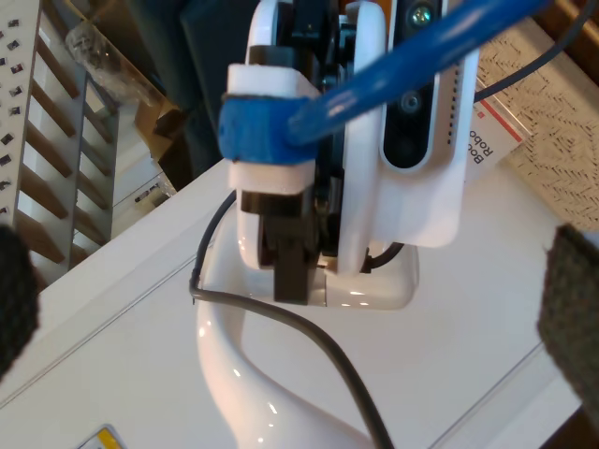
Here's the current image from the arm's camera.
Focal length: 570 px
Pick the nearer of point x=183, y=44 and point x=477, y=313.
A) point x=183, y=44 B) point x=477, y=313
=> B
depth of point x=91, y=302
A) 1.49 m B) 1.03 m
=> A
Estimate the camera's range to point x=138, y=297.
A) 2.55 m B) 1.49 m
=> B
